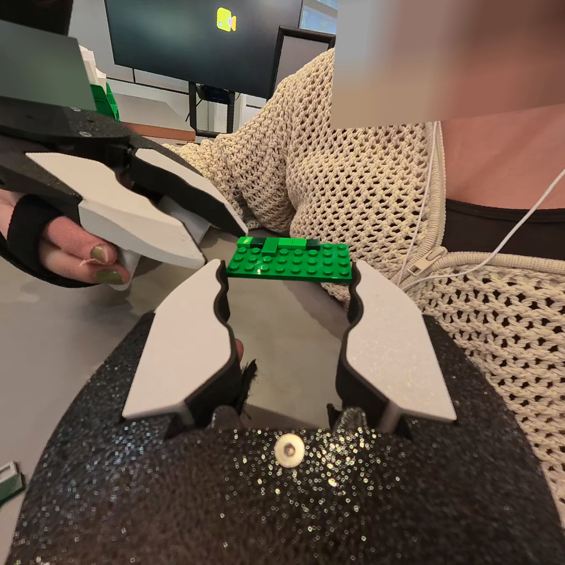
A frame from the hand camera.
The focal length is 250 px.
Input: What is the distance between the camera and pixel (481, 357) in centimetres? Roughly is fine. Reply in plain English.
Output: The distance between the lens and pixel (481, 357) is 16 cm.
Input: Report the depth value at pixel (27, 453). Measure in centimetres. Roughly is fine. Reply in plain English.
Output: In this image, the depth of pixel (27, 453) is roughly 13 cm.
Input: What's the distance to pixel (157, 50) from the camera position in centimetres? Roughly is fine. Reply in plain English.
Output: In camera coordinates, pixel (157, 50) has a depth of 212 cm.
